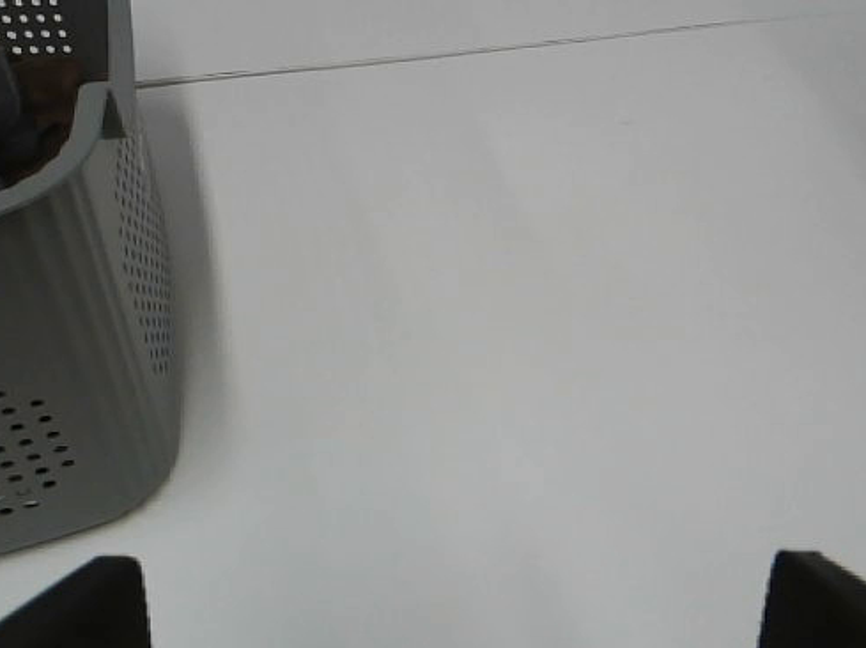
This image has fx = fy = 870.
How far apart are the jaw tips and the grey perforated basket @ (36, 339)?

25.1cm

